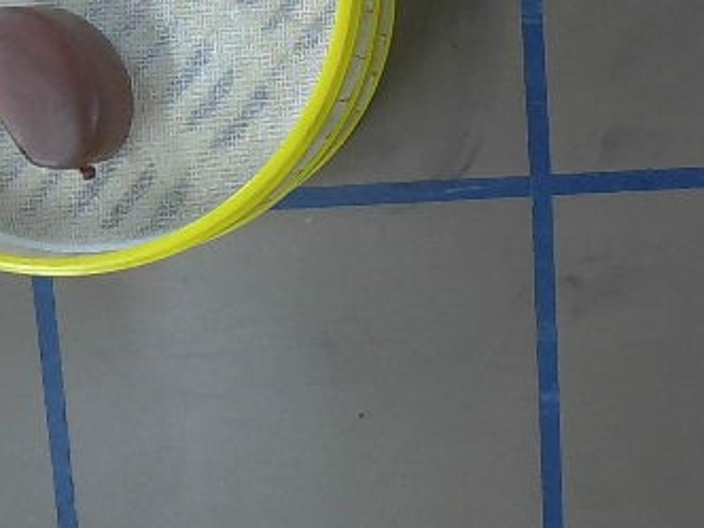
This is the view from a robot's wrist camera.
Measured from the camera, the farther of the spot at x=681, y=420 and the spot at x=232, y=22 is the spot at x=681, y=420.
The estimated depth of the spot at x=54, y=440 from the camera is fifty-two centimetres.
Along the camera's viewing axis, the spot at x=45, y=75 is thirty-six centimetres out.
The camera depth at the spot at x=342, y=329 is forty-eight centimetres.
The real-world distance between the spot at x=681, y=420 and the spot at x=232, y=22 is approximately twenty-eight centimetres.
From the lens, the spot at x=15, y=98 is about thirty-six centimetres away.
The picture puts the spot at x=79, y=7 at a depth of thirty-eight centimetres.
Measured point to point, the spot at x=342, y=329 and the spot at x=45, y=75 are nineteen centimetres apart.
